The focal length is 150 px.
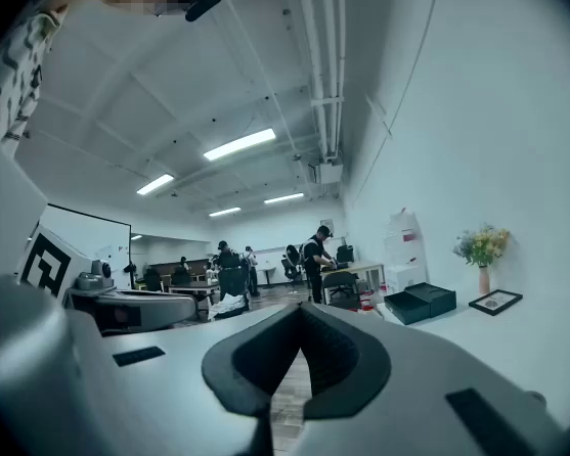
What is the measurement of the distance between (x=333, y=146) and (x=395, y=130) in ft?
4.351

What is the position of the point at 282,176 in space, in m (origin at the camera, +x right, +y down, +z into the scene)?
(-0.072, -1.493, 4.346)

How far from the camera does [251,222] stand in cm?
515.7

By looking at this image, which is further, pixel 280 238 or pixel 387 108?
pixel 280 238

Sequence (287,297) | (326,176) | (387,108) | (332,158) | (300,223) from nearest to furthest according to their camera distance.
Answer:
(387,108), (332,158), (326,176), (287,297), (300,223)

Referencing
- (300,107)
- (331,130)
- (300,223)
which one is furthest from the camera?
(300,223)

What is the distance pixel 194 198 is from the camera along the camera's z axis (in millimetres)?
4812

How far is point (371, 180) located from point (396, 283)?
1555 mm

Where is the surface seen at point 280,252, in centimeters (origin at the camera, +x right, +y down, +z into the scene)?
(-14.2, 80.8, 517.1)

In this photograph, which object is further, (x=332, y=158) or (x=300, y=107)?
(x=332, y=158)

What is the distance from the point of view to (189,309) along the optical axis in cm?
15.1

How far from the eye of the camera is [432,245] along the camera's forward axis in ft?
2.915

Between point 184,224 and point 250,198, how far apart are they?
2355mm

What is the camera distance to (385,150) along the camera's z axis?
137.9 cm

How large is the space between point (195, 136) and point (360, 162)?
123.02 inches

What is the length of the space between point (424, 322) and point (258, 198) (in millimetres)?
4871

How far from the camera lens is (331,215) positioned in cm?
489.2

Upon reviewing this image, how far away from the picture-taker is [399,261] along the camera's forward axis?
3.741ft

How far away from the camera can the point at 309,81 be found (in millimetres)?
1445

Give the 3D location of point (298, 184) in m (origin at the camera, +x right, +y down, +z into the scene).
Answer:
(0.402, -1.351, 4.676)

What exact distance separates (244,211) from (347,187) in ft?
10.904

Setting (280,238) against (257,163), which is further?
(280,238)

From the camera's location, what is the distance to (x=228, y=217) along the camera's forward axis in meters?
5.290
